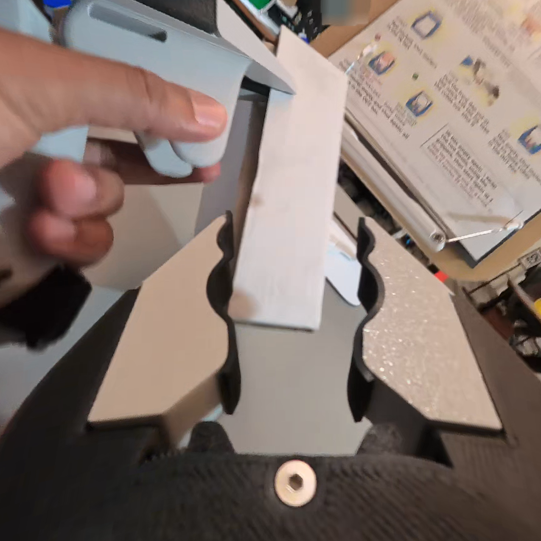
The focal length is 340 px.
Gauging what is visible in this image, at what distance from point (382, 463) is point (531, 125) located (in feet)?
1.45

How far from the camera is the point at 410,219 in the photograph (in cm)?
36.0

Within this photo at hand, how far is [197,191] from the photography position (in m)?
0.36

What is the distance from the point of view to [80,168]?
105mm

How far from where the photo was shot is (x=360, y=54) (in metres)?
0.36

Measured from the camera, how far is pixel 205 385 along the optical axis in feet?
0.23

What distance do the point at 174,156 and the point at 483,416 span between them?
0.463ft

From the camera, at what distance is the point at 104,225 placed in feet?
0.40

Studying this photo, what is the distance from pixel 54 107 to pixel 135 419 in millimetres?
78

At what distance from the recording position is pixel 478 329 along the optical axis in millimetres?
78

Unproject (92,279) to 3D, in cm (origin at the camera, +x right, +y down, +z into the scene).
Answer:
(-11.0, 0.5, 22.4)

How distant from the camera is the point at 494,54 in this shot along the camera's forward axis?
350 mm

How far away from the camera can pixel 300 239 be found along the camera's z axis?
0.17 meters

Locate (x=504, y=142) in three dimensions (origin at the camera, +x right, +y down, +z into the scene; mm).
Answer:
(258, -141, 347)

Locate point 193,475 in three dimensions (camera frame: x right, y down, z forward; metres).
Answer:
(-0.011, 0.030, 0.054)
